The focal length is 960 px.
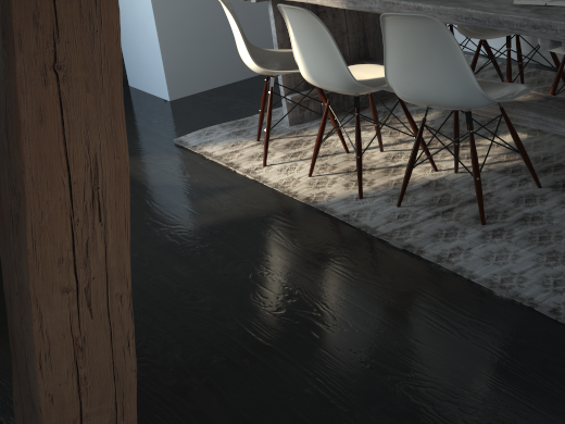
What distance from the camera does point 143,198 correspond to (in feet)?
14.0

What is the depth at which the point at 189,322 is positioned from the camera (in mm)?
3145

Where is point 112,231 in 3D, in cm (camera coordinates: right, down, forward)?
(-24, 3, 136)

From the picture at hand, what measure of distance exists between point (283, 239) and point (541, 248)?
950 mm

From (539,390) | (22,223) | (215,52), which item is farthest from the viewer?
(215,52)

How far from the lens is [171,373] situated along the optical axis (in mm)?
2870

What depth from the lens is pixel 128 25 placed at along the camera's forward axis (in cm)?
590

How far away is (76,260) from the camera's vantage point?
135 cm

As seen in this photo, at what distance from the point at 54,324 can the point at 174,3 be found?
4.44m

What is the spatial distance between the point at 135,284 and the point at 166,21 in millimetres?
2523

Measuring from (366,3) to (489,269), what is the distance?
3.95ft

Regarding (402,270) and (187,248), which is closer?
(402,270)

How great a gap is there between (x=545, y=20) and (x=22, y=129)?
213 cm

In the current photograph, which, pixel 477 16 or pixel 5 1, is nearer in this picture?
pixel 5 1

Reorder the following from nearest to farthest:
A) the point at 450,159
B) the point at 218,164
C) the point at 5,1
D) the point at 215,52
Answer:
1. the point at 5,1
2. the point at 450,159
3. the point at 218,164
4. the point at 215,52

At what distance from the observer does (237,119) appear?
17.0 feet

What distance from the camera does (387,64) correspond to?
354cm

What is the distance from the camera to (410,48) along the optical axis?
3.37m

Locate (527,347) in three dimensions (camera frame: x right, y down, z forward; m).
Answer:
(0.69, 0.38, 2.74)

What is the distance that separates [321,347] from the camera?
2.89 meters

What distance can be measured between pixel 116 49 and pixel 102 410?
1.75ft

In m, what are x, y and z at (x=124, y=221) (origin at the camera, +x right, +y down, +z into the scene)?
(-0.22, 0.01, 1.37)

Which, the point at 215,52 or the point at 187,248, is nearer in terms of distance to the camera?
the point at 187,248
